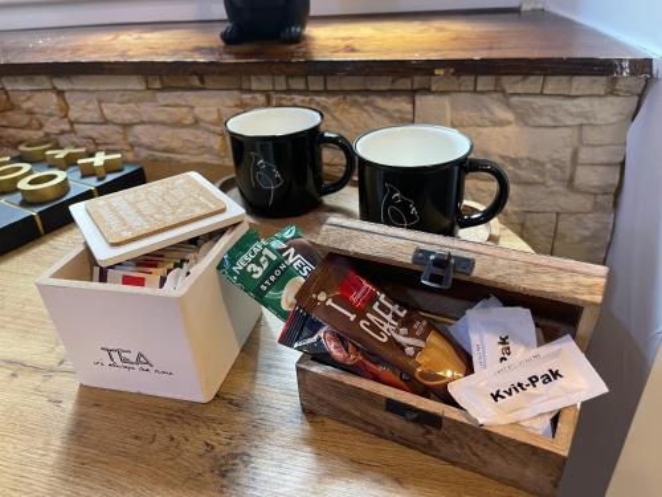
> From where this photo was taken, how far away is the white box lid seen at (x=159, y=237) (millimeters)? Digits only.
483
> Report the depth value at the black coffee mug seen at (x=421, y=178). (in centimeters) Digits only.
51.8
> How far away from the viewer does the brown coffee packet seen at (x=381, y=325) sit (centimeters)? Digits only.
46.2
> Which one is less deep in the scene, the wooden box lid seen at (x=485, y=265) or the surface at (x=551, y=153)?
wooden box lid seen at (x=485, y=265)
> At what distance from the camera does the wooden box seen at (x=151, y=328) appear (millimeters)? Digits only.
457
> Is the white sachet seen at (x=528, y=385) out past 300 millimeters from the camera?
Yes
